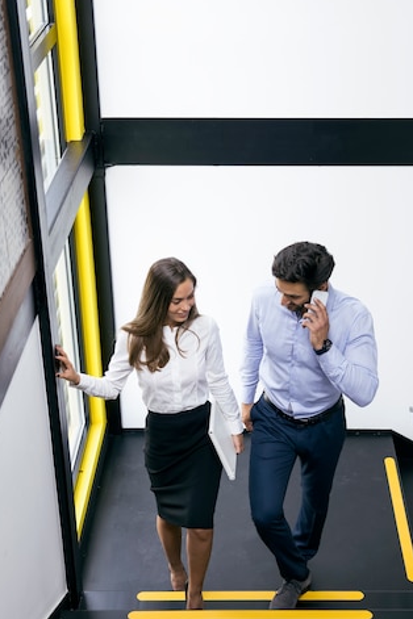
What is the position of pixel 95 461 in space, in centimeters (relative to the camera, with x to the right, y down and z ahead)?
(-64, 88, 566)

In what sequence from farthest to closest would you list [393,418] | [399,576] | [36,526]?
[393,418] → [399,576] → [36,526]

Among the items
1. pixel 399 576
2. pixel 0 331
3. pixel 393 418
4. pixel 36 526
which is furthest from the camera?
pixel 393 418

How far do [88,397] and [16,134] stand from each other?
281 centimetres

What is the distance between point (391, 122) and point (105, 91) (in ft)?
5.06

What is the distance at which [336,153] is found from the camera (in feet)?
17.7

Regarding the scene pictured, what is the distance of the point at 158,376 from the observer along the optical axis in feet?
12.9

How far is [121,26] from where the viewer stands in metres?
5.20

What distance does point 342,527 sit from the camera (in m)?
5.30

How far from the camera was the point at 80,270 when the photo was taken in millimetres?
5445

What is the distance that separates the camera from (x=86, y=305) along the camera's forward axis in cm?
554

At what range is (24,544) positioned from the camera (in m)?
3.51

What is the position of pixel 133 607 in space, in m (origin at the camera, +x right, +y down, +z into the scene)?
(-0.34, 1.41, 4.64)

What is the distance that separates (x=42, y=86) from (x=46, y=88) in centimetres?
7

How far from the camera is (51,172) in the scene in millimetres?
4885

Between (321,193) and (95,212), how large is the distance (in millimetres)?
1272

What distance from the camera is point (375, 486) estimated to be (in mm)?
5659

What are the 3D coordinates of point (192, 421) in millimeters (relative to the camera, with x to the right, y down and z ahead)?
(-57, 461, 4059)

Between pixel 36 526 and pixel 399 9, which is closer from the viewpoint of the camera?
pixel 36 526

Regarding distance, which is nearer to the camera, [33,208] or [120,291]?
[33,208]

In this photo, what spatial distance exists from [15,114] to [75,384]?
1.21 m

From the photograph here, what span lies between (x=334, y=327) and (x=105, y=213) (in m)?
2.06

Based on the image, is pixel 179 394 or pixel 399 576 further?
pixel 399 576
